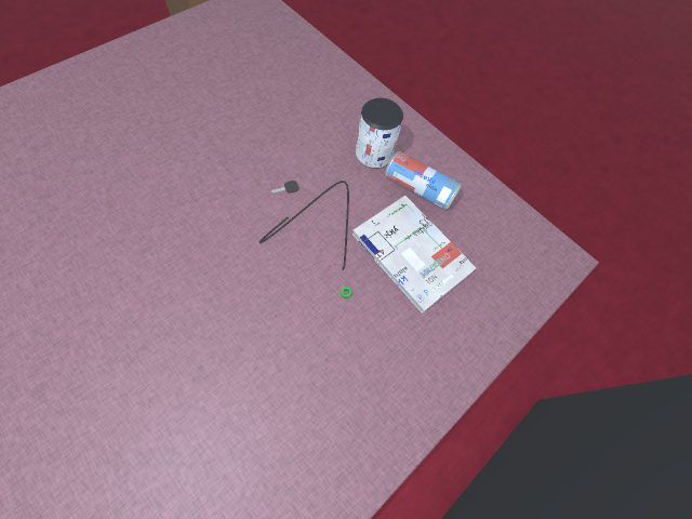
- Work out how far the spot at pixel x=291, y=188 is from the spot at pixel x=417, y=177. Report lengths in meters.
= 0.232
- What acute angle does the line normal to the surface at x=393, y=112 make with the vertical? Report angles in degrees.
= 0
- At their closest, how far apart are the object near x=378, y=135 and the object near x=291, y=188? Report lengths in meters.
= 0.130
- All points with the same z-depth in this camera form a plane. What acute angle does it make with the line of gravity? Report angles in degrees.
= 65
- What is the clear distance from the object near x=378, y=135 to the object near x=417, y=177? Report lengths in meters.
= 0.009
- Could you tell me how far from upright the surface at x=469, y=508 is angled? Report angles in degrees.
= 0
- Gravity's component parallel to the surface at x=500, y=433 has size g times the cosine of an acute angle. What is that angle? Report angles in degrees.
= 90
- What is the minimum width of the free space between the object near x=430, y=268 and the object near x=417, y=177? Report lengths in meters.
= 0.015
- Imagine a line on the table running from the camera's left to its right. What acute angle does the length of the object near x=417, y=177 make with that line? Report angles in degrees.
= 32
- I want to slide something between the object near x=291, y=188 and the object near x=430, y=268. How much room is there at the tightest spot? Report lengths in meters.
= 0.134
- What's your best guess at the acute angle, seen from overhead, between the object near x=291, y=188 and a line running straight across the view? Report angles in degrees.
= 21
